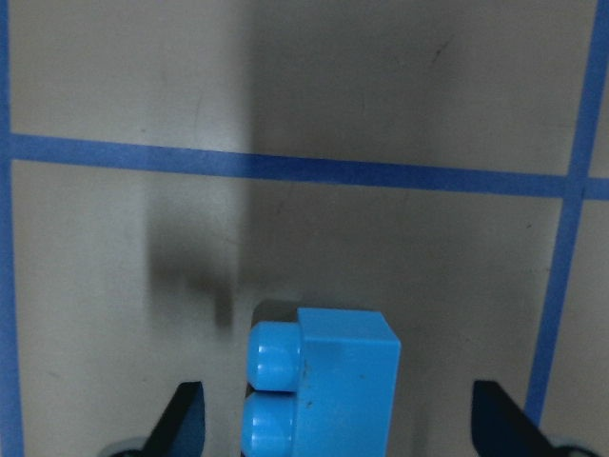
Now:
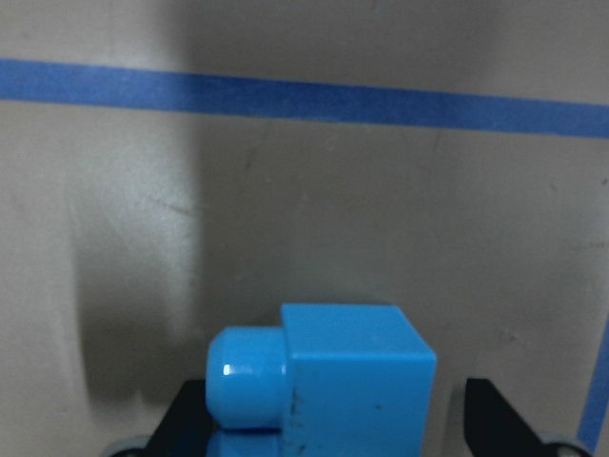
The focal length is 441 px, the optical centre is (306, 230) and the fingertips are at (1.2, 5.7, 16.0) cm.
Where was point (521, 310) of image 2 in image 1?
[472, 318]
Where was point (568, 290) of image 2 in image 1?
[507, 304]
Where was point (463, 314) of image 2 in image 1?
[429, 320]
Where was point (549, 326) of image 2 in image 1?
[494, 330]
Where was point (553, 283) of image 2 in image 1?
[495, 298]
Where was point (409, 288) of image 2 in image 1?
[389, 300]
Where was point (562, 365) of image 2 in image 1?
[506, 360]
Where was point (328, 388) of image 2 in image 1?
[327, 361]
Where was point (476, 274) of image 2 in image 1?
[438, 290]
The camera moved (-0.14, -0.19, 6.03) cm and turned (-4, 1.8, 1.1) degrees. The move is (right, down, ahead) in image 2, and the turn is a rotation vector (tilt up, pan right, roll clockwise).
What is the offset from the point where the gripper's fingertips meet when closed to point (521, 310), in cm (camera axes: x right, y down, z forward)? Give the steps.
Same point in image 1: (472, 318)
Lens distortion: small
Without the rotation = (472, 318) rotated by (4, -1.8, -1.1) degrees = (456, 283)
Shift in x = 456 - 521 = -65 px
Pixels from centre = 456 - 306 = 150 px
Depth = (focal length · move right - pixels from centre · move ahead) / shift = (441 · (-0.14) - 150 · 6.03) / (-65) = (-61.74 - 904.5) / (-65) = -966.24 / (-65) = 14.9 cm
Right of the camera = (x - centre x) · depth / focal length = (521 - 306) · 14.9 / 441 = 7.3 cm
Down from the camera = (y - centre y) · depth / focal length = (310 - 230) · 14.9 / 441 = 2.7 cm
From the fingertips = (right, down, depth) - fingertips = (7.3, 2.7, 14.9) - (1.2, 5.7, 16.0) = (6.1, -3.0, -1.1) cm
Would closing now pinch that exact spot? no
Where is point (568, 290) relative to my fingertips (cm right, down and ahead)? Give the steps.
Same point in image 1: (507, 304)
Lens distortion: small
Without the rotation = (507, 304) rotated by (4, -1.8, -1.1) degrees = (490, 268)
Shift in x = 490 - 568 = -78 px
Pixels from centre = 490 - 306 = 184 px
Depth = (focal length · move right - pixels from centre · move ahead) / shift = (441 · (-0.14) - 184 · 6.03) / (-78) = (-61.74 - 1109.52) / (-78) = -1171.26 / (-78) = 15.0 cm
Right of the camera = (x - centre x) · depth / focal length = (568 - 306) · 15.0 / 441 = 8.9 cm
Down from the camera = (y - centre y) · depth / focal length = (290 - 230) · 15.0 / 441 = 2.0 cm
From the fingertips = (right, down, depth) - fingertips = (8.9, 2.0, 15.0) - (1.2, 5.7, 16.0) = (7.7, -3.7, -1.0) cm
Would closing now pinch that exact spot? no
